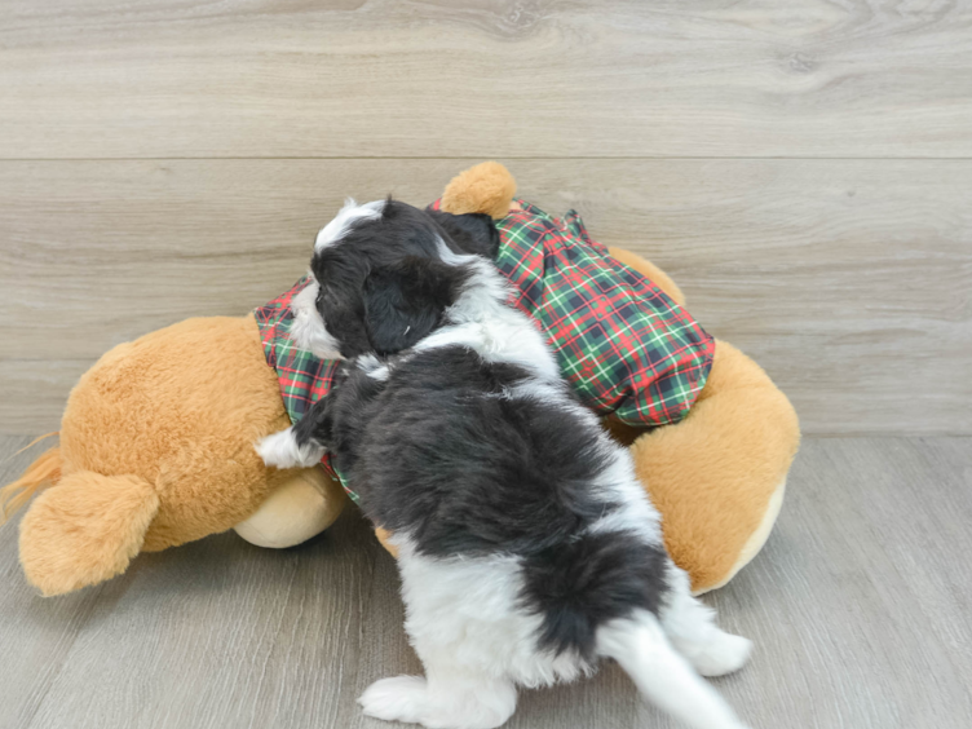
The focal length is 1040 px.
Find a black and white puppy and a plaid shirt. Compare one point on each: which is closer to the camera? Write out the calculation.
Black and white puppy: at (490, 486), depth ≈ 51.6 cm
Plaid shirt: at (574, 317), depth ≈ 63.9 cm
Depths: 51.6 < 63.9
Answer: black and white puppy
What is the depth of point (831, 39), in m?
0.719
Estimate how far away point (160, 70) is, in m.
0.723
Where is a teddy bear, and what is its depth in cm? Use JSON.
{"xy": [229, 401], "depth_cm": 64.7}
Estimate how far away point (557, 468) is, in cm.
52.5
